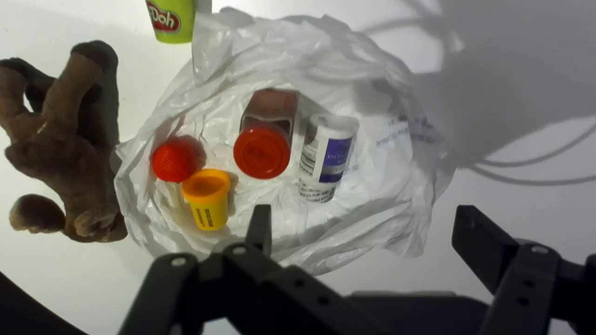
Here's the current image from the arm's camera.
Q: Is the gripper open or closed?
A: Open
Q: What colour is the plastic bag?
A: The plastic bag is a translucent white.
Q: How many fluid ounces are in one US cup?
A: 8 fluid ounces
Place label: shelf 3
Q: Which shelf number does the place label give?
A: Shelf 3
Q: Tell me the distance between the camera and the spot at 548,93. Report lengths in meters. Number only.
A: 0.339
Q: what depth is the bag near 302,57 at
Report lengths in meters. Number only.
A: 0.273
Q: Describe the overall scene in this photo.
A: A crumpled plastic bag lies on a pale surface with several small containers and a round red item on it. A brown, knobbly object that looks like a root sits to the left, and a Play-Doh tub is partly visible at the top. Dark gripper parts show along the bottom edge.
